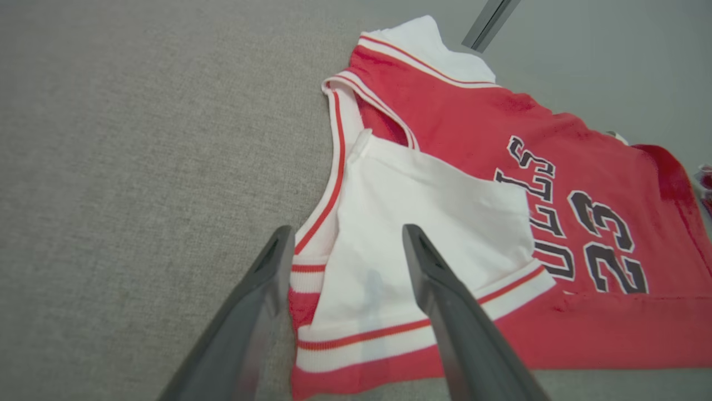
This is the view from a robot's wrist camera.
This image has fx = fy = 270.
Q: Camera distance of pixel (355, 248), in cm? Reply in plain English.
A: Pixel (355, 248) is at a depth of 14.2 centimetres.
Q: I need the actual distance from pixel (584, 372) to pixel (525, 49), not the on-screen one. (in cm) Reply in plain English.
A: distance from pixel (584, 372) to pixel (525, 49) is roughly 75.7 centimetres
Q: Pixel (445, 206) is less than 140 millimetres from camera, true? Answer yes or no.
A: no
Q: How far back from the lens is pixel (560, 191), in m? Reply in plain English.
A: From the viewpoint of this photo, pixel (560, 191) is 0.236 metres away.
